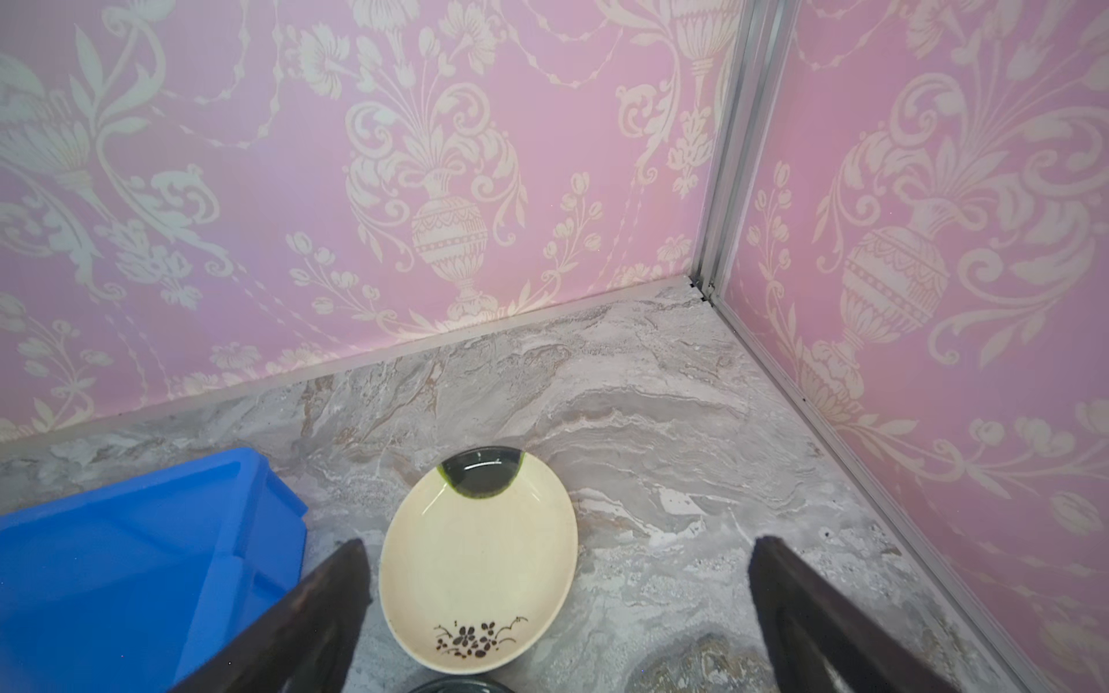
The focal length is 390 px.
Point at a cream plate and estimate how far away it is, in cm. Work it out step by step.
Pixel: (479, 552)
Opposite edges: (388, 530), (568, 590)
Size in the image = sqrt((568 - 388)**2 + (590 - 530)**2) = 190 px
Real size ~ 15.0 cm
Depth = focal length * real size / size in the image = 390 * 15.0 / 190 = 30.8 cm
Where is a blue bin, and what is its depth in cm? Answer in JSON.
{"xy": [144, 566], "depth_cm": 30.9}
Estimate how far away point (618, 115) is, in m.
0.395
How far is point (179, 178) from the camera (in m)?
0.334
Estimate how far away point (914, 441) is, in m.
0.324
